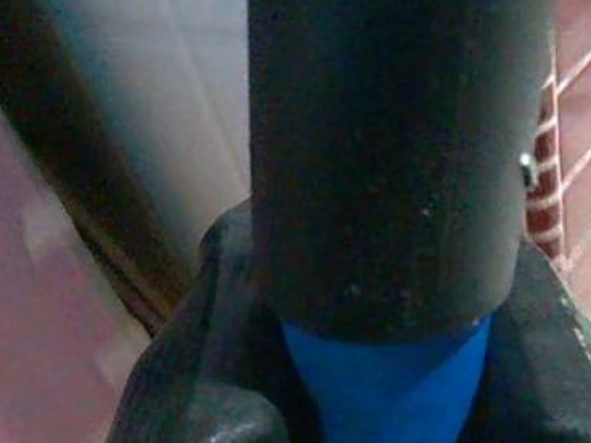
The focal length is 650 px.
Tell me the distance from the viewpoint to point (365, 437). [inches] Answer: around 2.4 inches
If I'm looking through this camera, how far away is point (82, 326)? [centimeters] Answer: around 51.6 centimeters
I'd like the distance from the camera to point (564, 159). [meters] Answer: around 0.262 meters
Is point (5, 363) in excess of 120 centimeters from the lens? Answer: nope
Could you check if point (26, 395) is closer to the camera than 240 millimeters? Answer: nope
